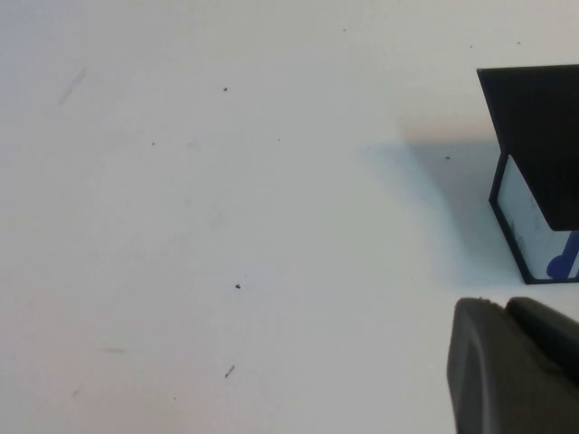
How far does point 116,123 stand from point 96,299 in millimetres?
201

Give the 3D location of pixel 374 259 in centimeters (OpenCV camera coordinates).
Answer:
(5.4, 2.1, 33.3)

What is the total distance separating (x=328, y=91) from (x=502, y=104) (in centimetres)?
18.8

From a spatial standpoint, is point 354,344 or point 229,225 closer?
point 354,344

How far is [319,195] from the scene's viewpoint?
0.380 m

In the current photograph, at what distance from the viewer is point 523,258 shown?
318 millimetres

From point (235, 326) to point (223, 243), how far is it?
0.068 m

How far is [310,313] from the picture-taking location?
1.011 ft

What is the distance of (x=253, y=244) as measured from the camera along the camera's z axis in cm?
35.2

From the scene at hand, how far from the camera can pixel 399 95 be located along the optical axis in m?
0.465

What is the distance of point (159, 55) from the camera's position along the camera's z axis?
56.6 centimetres

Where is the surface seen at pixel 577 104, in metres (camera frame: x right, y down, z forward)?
(0.167, -0.069, 0.316)

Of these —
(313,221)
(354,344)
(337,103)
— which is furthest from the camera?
(337,103)

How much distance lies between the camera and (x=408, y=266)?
32.7 cm

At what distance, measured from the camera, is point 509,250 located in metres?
0.330

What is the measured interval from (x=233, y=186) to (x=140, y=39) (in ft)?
0.960

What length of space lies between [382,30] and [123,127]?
277 millimetres

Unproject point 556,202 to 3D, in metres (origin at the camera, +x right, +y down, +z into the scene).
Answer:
(0.137, -0.011, 0.279)

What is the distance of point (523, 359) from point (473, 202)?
290 mm

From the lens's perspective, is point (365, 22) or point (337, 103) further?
point (365, 22)

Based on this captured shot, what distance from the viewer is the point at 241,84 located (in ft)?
1.662

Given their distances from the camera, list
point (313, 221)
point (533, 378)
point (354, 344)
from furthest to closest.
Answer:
point (313, 221) > point (354, 344) > point (533, 378)
